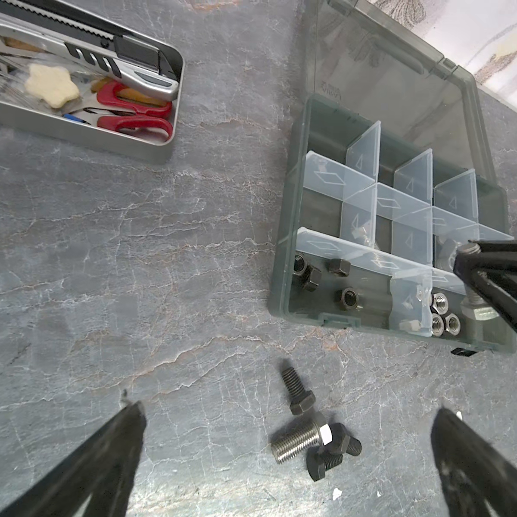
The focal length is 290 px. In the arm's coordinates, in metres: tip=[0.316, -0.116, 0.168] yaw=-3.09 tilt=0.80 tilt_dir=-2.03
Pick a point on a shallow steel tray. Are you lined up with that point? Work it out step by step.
Shallow steel tray: at (151, 150)
Spot straight below the gripper: (199, 362)
Offset right in the picture ~ -0.047 m
Offset up in the picture ~ 0.151 m
Picture right, in the arm's axes = (cos(yaw), sin(yaw)) = (cos(-3.09), sin(-3.09)) = (-0.999, -0.052)
Picture up, in the arm's axes = (-sin(yaw), cos(yaw)) = (0.052, -0.999)
Move = offset right * picture right + offset up * picture up = -0.047 * (-0.999, -0.052) + 0.151 * (0.052, -0.999) = (0.055, -0.148) m
Target = tip + move = (0.316, -0.116) + (0.055, -0.148) = (0.371, -0.264) m
Length of the move = sqrt(0.055**2 + (-0.148)**2) = 0.158 m
Lined up (within 0.02 m)? 0.158 >= 0.02, so no
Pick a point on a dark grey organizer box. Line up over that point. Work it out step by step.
Dark grey organizer box: at (282, 250)
Spot straight below the gripper: (199, 362)
Offset right in the picture ~ 0.058 m
Offset up in the picture ~ 0.084 m
Picture right, in the arm's axes = (cos(yaw), sin(yaw)) = (cos(-3.09), sin(-3.09)) = (-0.999, -0.052)
Picture up, in the arm's axes = (-sin(yaw), cos(yaw)) = (0.052, -0.999)
Move = offset right * picture right + offset up * picture up = 0.058 * (-0.999, -0.052) + 0.084 * (0.052, -0.999) = (-0.054, -0.087) m
Target = tip + move = (0.316, -0.116) + (-0.054, -0.087) = (0.262, -0.203) m
Length of the move = sqrt((-0.054)**2 + (-0.087)**2) = 0.102 m
Lined up already (within 0.02 m)? 0.102 >= 0.02, so no
